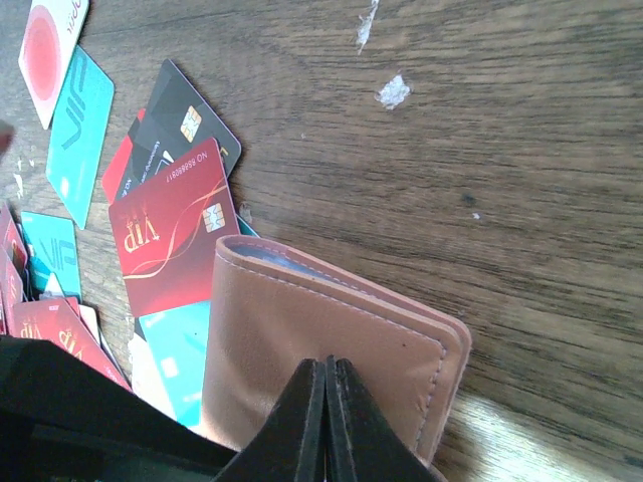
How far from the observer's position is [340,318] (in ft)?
0.30

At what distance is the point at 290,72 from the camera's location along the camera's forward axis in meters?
0.11

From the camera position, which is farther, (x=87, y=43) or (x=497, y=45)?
(x=87, y=43)

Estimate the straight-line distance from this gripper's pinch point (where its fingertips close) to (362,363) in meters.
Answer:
0.01

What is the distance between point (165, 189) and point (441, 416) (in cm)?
12.8

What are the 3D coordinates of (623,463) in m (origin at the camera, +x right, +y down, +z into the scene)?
(0.060, 0.044, 0.077)

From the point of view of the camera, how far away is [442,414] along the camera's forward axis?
0.08 metres

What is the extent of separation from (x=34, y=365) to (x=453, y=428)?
0.10 meters

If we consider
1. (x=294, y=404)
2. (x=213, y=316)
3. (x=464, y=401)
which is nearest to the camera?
(x=294, y=404)

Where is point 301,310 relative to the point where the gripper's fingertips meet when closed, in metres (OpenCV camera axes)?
(-0.006, -0.017, 0.002)

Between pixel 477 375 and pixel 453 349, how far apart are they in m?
0.02

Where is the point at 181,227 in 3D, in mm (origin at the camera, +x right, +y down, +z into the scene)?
(-54, -5, 152)

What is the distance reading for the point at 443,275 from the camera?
0.309 ft

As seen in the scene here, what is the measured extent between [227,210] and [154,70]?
69 millimetres

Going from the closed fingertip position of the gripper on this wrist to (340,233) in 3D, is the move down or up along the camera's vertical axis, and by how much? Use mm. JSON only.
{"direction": "up", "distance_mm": 37}

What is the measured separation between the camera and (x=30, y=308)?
258 millimetres

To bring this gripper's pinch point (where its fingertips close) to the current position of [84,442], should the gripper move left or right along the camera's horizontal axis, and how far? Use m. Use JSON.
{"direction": "left", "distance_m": 0.049}

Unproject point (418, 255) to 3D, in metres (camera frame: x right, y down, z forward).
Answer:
(0.025, 0.004, 0.098)

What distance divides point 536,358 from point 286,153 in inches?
3.33

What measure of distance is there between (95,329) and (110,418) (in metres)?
0.16

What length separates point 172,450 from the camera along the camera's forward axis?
8.5 cm

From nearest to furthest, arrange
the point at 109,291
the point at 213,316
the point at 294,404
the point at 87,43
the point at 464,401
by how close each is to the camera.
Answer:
the point at 294,404, the point at 464,401, the point at 213,316, the point at 87,43, the point at 109,291

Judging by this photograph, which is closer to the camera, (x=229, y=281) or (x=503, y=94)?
(x=503, y=94)

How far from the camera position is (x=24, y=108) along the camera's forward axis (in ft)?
0.79

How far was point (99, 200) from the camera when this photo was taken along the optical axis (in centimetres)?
19.8

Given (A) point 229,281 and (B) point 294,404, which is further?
(A) point 229,281

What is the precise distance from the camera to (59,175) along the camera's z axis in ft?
0.73
